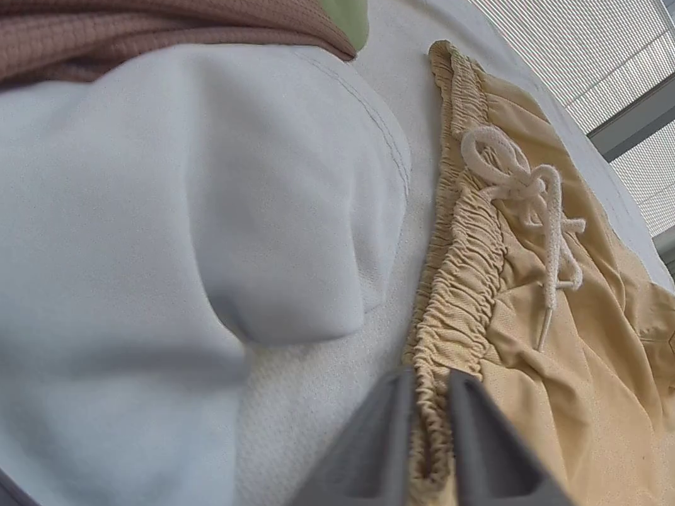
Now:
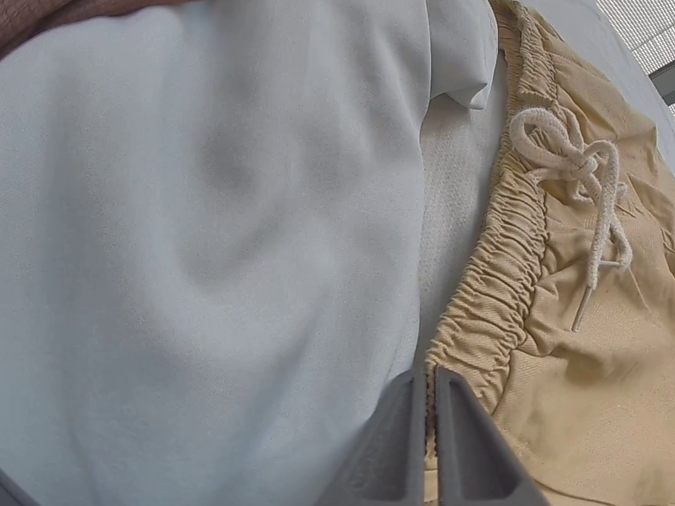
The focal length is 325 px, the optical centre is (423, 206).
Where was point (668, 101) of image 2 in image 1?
[607, 159]
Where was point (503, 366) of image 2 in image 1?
moved
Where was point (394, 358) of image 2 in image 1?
moved
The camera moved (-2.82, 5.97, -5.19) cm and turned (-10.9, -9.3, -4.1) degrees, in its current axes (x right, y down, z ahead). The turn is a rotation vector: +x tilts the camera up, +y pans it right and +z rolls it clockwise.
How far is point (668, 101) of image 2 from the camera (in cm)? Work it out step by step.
Match in image 1: (607, 159)
Lens distortion: too large to triangulate
Depth ~ 113.9 cm
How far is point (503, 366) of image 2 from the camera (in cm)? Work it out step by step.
Match in image 1: it moved, so can't triangulate
Depth ~ 9.5 cm
